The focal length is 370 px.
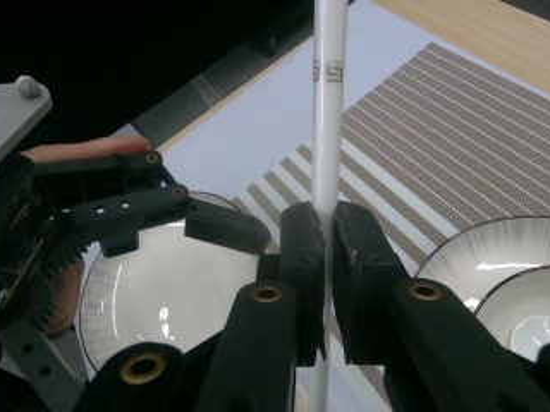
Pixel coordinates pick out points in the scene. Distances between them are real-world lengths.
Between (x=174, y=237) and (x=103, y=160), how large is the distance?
8.68 inches

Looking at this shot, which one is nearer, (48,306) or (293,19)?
(48,306)

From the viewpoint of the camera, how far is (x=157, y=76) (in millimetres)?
1309

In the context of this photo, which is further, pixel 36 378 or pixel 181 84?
pixel 181 84

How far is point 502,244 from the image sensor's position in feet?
0.895

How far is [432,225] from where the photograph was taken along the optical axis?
1.037 feet

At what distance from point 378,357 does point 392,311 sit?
14 mm

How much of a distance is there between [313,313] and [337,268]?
0.014 metres

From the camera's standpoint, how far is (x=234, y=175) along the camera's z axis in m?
0.416

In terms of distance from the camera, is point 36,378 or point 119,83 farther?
point 119,83

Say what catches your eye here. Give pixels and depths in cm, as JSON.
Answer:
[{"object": "chopstick", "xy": [329, 103], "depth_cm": 9.0}]

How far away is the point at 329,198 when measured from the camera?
3.66 inches

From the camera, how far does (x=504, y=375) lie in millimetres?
50

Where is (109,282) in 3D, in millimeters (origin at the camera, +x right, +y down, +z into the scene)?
(-162, 75, 370)

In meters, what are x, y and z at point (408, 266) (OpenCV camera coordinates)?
(0.111, 0.051, 0.306)

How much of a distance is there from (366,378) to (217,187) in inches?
9.58

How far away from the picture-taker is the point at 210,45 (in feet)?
4.406

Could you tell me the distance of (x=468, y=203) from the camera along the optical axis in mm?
315
